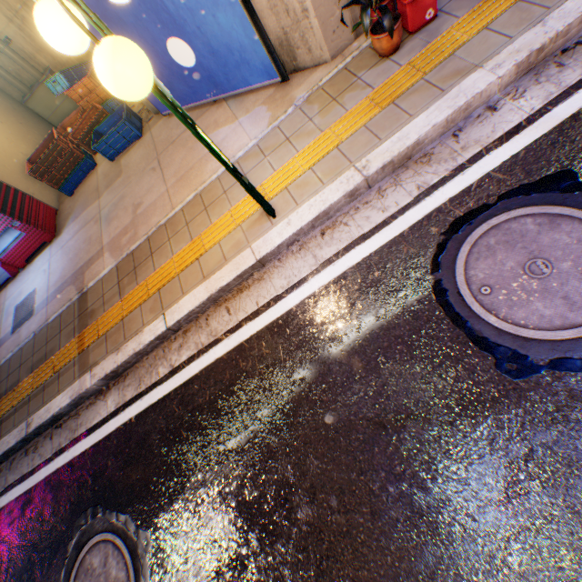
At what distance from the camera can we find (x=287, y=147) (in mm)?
3545

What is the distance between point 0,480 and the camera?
4309 millimetres

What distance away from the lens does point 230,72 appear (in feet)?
13.2

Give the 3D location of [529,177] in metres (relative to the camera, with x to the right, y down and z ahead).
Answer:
(1.94, -0.92, 2.36)

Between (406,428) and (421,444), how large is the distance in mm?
130

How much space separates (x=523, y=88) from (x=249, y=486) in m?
4.31

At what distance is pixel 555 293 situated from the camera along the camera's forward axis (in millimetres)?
2029

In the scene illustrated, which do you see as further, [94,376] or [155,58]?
[155,58]

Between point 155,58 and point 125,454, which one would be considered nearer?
point 125,454

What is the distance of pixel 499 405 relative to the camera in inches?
77.3

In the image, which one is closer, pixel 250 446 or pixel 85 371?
pixel 250 446

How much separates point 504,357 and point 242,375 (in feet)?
7.37

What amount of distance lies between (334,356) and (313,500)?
1.13 m

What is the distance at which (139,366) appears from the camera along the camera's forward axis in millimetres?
3736

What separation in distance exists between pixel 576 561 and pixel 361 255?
7.76ft

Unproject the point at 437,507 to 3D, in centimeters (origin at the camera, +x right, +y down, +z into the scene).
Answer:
(98, 144, 193)

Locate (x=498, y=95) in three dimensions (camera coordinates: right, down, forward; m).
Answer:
(1.93, -1.81, 2.70)

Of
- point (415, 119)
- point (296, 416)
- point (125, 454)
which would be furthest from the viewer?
point (125, 454)

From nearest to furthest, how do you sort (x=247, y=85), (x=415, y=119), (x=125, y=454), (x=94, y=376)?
(x=415, y=119)
(x=125, y=454)
(x=94, y=376)
(x=247, y=85)

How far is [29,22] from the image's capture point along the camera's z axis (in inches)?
255

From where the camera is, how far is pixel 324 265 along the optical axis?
2984 millimetres

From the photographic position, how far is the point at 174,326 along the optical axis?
11.4ft

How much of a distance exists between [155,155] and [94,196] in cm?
170
